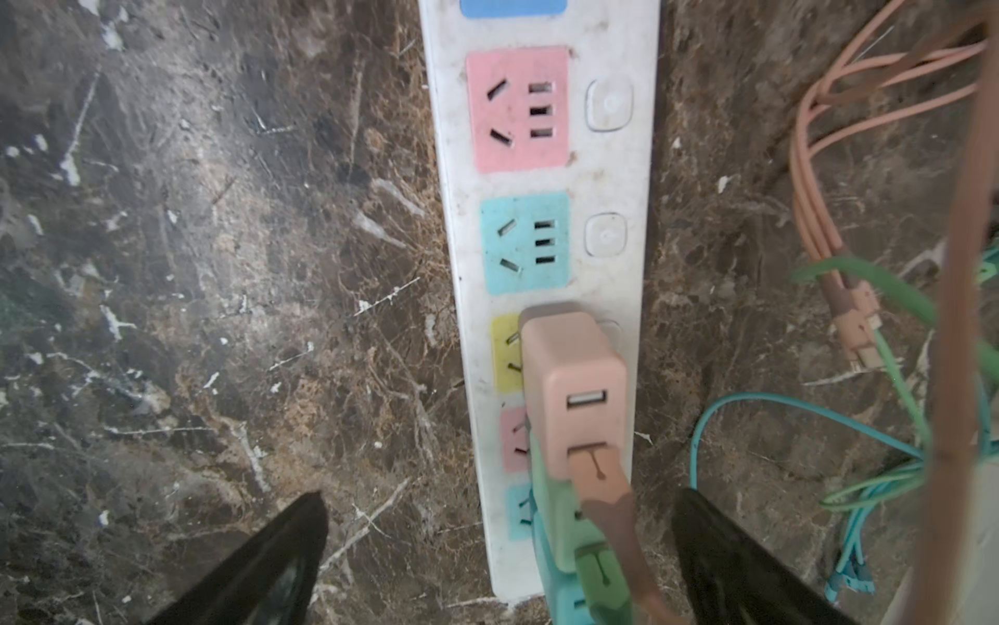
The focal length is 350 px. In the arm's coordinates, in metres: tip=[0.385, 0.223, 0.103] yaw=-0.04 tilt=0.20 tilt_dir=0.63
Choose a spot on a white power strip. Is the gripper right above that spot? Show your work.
White power strip: pixel (546, 228)
Going straight down, the gripper lands at: (474, 387)
Gap right in the image ≈ 0.029 m
Gap up in the image ≈ 0.062 m
Image right, in the arm's axes = (cos(yaw), sin(yaw)) = (cos(-0.04), sin(-0.04)) = (0.999, -0.040)
Image up, in the arm's axes = (-sin(yaw), cos(yaw)) = (0.040, 0.999)
Move = gap right × image right + gap up × image up = 0.029 × (0.999, -0.040) + 0.062 × (0.040, 0.999) = (0.031, 0.061) m
Target = tip + move = (0.385, 0.223) + (0.031, 0.061) = (0.416, 0.284) m
Distance to move = √(0.031² + 0.061²) = 0.068 m
Lined up (within 0.02 m)? 0.068 ≥ 0.02, so no
